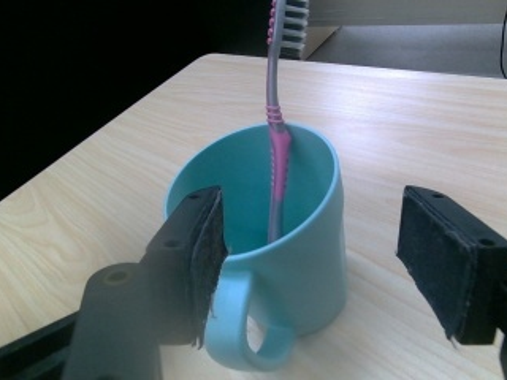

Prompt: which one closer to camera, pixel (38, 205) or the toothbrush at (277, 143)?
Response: the toothbrush at (277, 143)

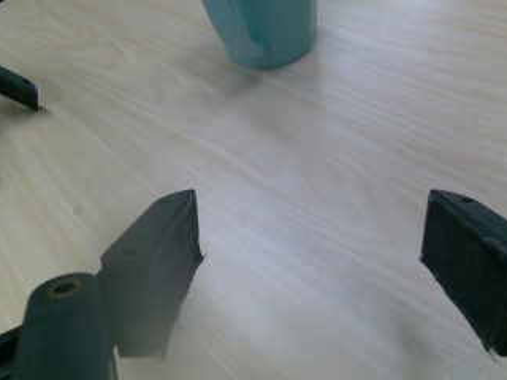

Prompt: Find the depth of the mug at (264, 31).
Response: 217 mm

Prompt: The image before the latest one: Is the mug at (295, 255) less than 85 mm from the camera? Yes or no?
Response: no

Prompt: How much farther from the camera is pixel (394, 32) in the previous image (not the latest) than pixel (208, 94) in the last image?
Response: 1624 mm

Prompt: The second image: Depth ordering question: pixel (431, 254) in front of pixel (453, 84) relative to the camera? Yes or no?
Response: yes

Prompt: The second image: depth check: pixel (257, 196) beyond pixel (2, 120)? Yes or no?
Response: no

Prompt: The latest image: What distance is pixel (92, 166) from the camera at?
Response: 224 mm

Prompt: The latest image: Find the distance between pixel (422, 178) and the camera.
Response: 162 mm

